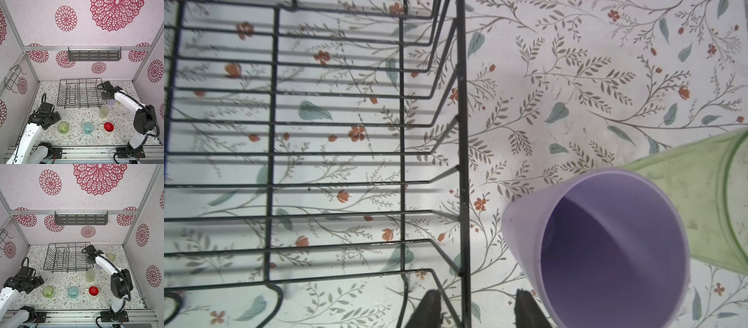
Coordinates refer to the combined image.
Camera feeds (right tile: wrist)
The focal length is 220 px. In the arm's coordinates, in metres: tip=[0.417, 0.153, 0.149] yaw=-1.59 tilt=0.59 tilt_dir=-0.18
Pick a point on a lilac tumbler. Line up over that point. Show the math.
Lilac tumbler: at (609, 259)
Spot straight below the gripper: (462, 245)
Gap right in the image ≈ 0.108 m
Gap up in the image ≈ 0.001 m
Image right, in the arm's axes = (cos(yaw), sin(yaw)) = (cos(-1.59), sin(-1.59)) = (-0.019, -1.000)
Image up, in the arm's axes = (-sin(yaw), cos(yaw)) = (1.000, -0.019)
Move = gap right × image right + gap up × image up = 0.108 × (-0.019, -1.000) + 0.001 × (1.000, -0.019) = (-0.001, -0.108) m
Goal = tip + move = (0.417, 0.153) + (-0.001, -0.108) = (0.416, 0.045) m
Distance to move = √((-0.001)² + (-0.108)²) = 0.108 m
Already lined up (within 0.02 m)? 0.108 ≥ 0.02, so no
